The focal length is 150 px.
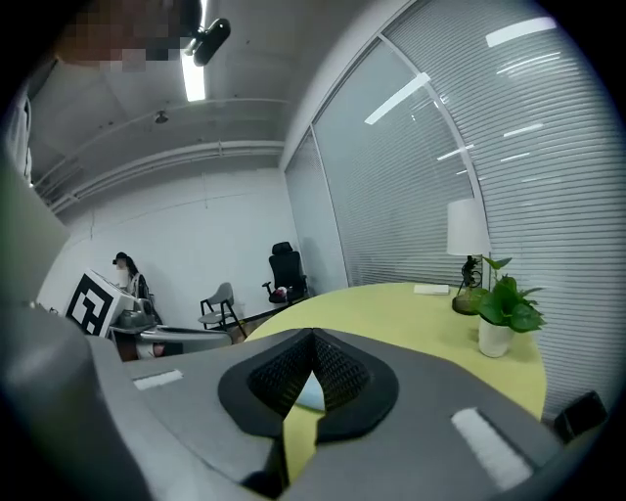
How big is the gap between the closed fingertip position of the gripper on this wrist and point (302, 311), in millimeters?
662

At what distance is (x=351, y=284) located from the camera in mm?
1356

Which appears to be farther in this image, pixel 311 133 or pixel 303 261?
pixel 303 261

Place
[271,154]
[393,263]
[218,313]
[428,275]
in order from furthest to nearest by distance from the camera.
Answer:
[271,154] > [218,313] > [393,263] > [428,275]

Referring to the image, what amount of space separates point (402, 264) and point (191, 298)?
108.78 inches

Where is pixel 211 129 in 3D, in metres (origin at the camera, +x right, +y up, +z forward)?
(-1.694, 2.057, 1.758)

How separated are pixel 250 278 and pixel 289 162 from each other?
1.912 meters

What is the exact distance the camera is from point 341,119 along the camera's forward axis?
3.183 feet

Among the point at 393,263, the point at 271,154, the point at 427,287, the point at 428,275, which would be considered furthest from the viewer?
the point at 271,154

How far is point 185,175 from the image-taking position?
6.084 ft

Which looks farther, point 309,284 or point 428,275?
point 309,284

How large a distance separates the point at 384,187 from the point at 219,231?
230.1 cm

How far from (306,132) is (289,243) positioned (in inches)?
62.46

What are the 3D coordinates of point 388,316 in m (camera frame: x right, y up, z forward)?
(0.287, -0.244, 0.499)

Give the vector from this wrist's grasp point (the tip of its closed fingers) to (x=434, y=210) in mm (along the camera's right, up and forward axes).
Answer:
(620, 261, 500)

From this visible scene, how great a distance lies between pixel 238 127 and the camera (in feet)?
6.448

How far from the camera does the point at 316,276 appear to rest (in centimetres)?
203.7

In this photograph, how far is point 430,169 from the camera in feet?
1.851

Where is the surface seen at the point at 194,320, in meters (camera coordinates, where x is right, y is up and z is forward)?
(-1.905, -1.095, 1.871)

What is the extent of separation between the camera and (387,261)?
0.944 m

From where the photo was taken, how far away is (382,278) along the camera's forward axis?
100.9 cm

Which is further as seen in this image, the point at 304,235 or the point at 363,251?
the point at 304,235

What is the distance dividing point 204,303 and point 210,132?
282.6 centimetres

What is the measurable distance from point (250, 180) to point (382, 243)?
2354 mm

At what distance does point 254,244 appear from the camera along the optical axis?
2302mm

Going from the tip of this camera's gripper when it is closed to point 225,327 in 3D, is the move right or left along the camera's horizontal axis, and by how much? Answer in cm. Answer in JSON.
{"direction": "left", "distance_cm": 101.9}

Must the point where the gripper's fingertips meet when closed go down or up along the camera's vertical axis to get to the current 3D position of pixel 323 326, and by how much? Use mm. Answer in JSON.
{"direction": "down", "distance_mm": 238}
